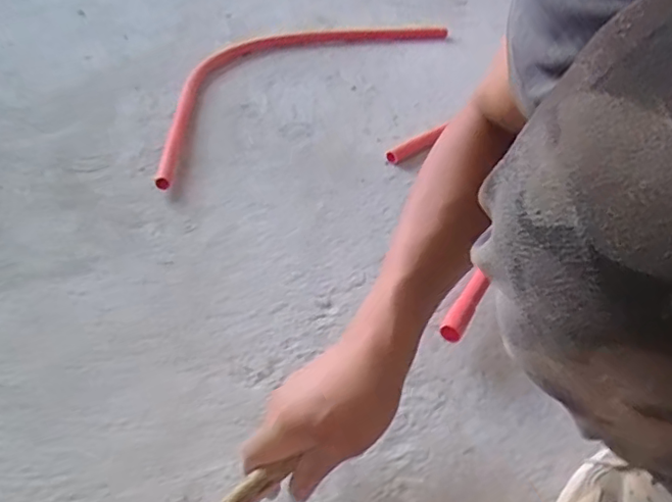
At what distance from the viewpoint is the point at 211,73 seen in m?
1.045

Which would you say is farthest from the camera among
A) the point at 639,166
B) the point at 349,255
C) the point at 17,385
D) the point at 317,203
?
the point at 317,203

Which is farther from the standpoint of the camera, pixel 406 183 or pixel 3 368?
pixel 406 183

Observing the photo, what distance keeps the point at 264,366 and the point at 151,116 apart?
54.1 cm

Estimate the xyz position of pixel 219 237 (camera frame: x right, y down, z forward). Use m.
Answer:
(-0.144, -0.017, 0.727)

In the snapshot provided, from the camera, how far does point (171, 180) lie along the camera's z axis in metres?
0.796

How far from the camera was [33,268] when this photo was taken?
2.167 feet

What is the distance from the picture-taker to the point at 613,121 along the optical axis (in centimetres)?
14.9

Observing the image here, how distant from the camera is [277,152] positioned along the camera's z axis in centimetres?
88.8

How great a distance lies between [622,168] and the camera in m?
0.143

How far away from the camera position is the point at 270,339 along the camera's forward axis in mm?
611

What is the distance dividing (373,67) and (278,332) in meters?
0.676

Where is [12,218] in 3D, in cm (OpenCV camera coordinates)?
(-39.5, -3.9, 72.9)

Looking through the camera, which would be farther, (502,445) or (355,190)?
(355,190)

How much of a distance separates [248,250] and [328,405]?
1.105 ft

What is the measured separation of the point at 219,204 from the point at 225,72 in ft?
1.292

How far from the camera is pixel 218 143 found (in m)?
0.870

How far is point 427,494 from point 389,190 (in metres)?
0.438

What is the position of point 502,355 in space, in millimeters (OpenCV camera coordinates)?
(175, 110, 614)

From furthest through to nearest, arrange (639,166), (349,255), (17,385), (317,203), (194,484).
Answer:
1. (317,203)
2. (349,255)
3. (17,385)
4. (194,484)
5. (639,166)

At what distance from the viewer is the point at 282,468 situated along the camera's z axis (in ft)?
1.408

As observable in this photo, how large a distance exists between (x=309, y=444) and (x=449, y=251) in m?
0.176

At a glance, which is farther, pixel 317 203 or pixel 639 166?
pixel 317 203
